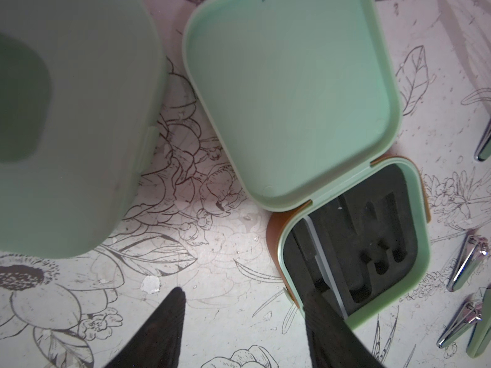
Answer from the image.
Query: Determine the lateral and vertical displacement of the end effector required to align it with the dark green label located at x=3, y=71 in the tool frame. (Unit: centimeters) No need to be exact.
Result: 8cm left, then 9cm up
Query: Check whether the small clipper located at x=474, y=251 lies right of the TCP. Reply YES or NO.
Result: YES
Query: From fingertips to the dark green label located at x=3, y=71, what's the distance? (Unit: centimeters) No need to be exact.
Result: 12cm
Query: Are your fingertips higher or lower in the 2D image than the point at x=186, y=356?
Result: higher
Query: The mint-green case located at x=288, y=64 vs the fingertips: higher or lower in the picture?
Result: higher
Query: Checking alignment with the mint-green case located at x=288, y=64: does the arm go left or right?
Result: right
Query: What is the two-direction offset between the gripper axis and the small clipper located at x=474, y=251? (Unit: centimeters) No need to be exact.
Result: 21cm right, then 5cm down
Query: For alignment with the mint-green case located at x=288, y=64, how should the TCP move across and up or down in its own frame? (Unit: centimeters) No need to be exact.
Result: 2cm right, then 9cm up
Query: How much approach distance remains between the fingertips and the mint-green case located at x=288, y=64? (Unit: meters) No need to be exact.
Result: 0.07m
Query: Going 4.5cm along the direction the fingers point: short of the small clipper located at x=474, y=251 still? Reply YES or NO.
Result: YES
